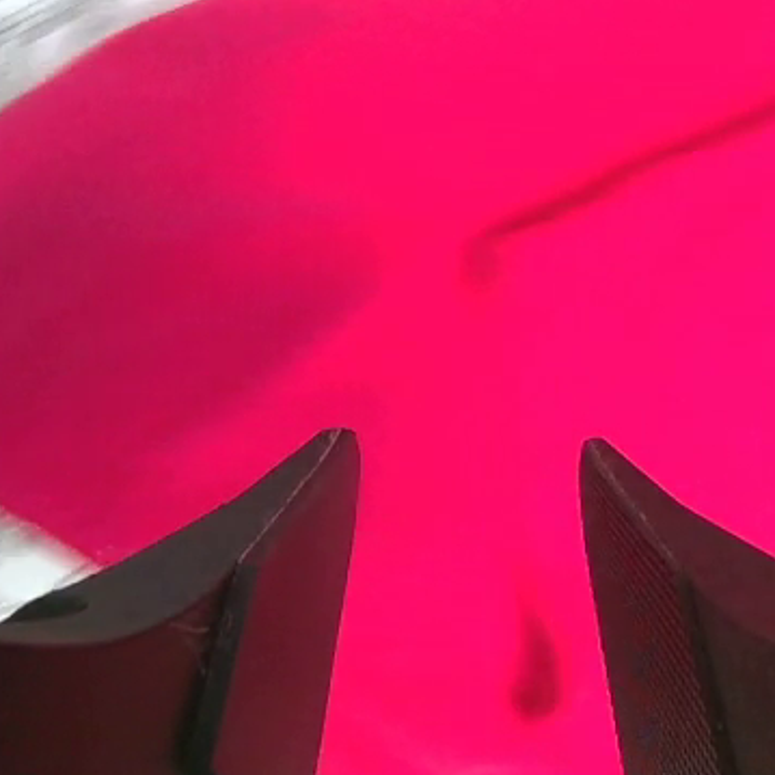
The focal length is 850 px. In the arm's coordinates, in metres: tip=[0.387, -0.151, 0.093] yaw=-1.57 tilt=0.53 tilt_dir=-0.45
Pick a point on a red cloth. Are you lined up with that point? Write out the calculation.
Red cloth: at (737, 152)
Going straight down, the gripper lands at: (392, 305)
Gap right in the picture ≈ 0.091 m
Gap up in the picture ≈ 0.036 m
Picture right, in the arm's axes = (cos(yaw), sin(yaw)) = (cos(-1.57), sin(-1.57)) = (0.001, -1.000)
Picture up, in the arm's axes = (-sin(yaw), cos(yaw)) = (1.000, 0.001)
Move = gap right × picture right + gap up × picture up = 0.091 × (0.001, -1.000) + 0.036 × (1.000, 0.001) = (0.036, -0.091) m
Goal = tip + move = (0.387, -0.151) + (0.036, -0.091) = (0.423, -0.242) m
Length of the move = √(0.036² + (-0.091)²) = 0.098 m
Lined up (within 0.02 m)? 0.098 ≥ 0.02, so no
